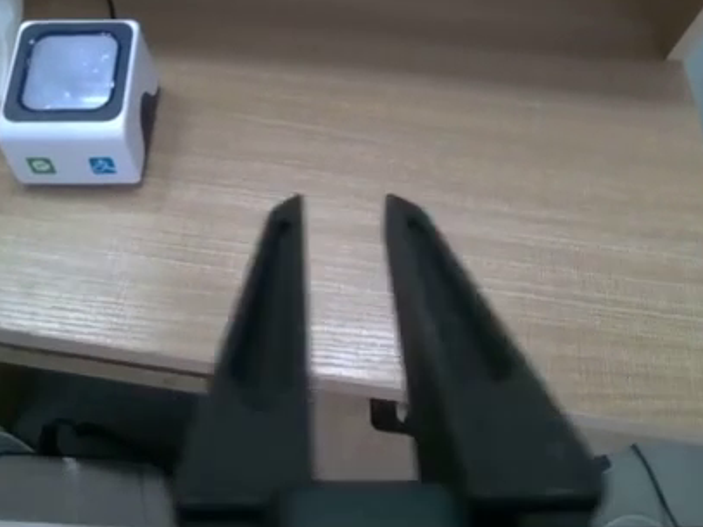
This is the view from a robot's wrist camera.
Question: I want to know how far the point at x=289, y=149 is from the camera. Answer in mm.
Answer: Approximately 448 mm.

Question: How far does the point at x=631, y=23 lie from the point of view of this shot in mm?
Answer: I'd say 561 mm.

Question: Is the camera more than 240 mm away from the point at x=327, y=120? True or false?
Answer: True

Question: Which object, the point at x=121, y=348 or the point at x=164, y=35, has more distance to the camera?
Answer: The point at x=164, y=35, by depth.

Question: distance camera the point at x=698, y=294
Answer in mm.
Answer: Looks like 426 mm.

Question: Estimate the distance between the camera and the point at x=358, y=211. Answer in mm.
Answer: Approximately 427 mm.

